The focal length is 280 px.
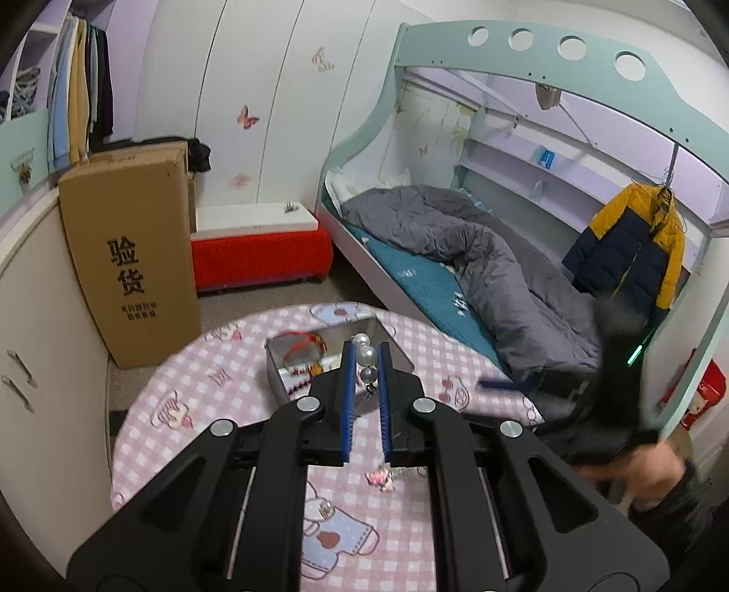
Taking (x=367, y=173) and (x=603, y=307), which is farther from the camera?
(x=367, y=173)

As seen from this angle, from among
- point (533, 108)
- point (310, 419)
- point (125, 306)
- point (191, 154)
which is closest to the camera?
point (310, 419)

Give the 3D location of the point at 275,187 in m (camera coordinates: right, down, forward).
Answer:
(-0.526, -0.542, 1.503)

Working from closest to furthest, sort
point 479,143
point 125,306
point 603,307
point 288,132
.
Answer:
1. point 603,307
2. point 125,306
3. point 288,132
4. point 479,143

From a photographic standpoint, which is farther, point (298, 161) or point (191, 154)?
point (298, 161)

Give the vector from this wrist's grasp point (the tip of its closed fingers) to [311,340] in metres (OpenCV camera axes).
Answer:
(-0.063, 0.033, 0.183)

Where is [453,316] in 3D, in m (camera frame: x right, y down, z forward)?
(0.318, 0.129, 0.995)

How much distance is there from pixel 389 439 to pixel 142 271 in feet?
3.204

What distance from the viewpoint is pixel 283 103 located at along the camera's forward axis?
48.12 inches

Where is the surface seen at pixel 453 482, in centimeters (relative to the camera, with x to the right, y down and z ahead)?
(1.9, 4.4, 4.8)

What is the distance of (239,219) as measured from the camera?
128.7 cm

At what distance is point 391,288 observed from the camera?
45.69 inches

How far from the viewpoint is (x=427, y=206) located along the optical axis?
1551 mm

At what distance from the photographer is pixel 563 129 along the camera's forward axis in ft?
4.390

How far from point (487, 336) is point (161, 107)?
175.3cm

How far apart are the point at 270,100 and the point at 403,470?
156.3 cm

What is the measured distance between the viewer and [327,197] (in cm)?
158.4

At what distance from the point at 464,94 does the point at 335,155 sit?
1095 millimetres

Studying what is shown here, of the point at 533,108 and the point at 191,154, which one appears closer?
the point at 191,154

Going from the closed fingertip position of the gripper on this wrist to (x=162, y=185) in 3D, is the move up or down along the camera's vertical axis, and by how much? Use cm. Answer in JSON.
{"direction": "up", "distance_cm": 30.4}

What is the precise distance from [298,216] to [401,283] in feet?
2.304

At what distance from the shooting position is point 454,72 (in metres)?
1.129

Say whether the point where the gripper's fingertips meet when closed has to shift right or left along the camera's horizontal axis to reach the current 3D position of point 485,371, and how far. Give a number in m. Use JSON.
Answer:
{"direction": "right", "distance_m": 0.192}

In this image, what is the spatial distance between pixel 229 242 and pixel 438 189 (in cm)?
128.0

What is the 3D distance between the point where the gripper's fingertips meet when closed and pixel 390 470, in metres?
0.210

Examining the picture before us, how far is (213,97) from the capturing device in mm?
1010

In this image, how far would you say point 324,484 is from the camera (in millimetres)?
226
